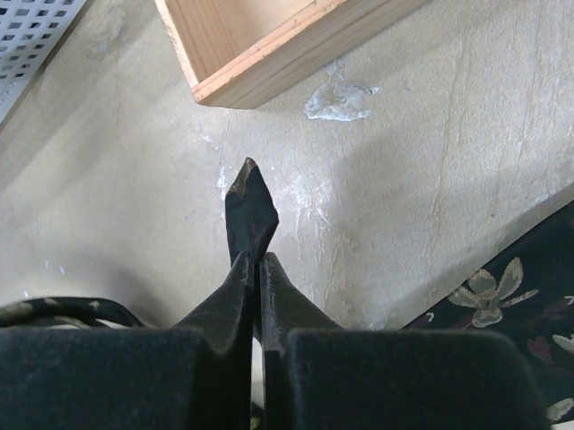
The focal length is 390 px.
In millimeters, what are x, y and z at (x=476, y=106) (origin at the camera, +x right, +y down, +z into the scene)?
(78, -45, 166)

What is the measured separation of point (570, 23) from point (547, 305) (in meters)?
0.108

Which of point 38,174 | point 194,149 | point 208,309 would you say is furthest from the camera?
point 38,174

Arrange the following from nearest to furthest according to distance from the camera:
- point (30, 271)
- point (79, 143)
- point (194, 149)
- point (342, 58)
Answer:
point (342, 58) < point (194, 149) < point (79, 143) < point (30, 271)

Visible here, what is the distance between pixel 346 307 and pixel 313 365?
0.181 m

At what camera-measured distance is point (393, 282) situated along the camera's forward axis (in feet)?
0.637

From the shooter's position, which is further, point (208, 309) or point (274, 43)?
point (274, 43)

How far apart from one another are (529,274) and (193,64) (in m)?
0.167

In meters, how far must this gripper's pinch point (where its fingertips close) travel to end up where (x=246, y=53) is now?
0.082

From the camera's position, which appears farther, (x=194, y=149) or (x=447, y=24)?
(x=194, y=149)

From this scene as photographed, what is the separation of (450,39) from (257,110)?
9.6 cm

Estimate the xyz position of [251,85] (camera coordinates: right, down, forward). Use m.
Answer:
(-0.016, -0.058, 0.175)

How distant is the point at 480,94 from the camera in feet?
0.541

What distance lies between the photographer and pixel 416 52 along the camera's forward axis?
0.172 m

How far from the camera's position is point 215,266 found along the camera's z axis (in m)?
0.242

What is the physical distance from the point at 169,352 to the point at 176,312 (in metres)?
0.248

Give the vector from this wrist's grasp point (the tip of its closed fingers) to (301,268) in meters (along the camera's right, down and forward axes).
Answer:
(0.019, 0.012, 0.066)

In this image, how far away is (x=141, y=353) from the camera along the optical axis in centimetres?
3.2

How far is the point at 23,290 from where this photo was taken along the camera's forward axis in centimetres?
34.9

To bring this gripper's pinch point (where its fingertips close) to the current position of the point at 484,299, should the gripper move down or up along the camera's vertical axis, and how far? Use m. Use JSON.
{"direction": "down", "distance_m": 0.019}

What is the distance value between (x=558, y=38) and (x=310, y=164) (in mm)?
110

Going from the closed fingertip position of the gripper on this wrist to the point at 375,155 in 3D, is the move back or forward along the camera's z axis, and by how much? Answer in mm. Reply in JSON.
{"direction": "forward", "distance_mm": 38}

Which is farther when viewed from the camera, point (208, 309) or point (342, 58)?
point (342, 58)

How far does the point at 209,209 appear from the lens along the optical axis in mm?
236

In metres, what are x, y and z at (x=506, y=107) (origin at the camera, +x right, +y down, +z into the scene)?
(0.088, -0.043, 0.162)

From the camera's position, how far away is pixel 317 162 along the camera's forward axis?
0.201m

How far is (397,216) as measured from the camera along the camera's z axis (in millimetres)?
188
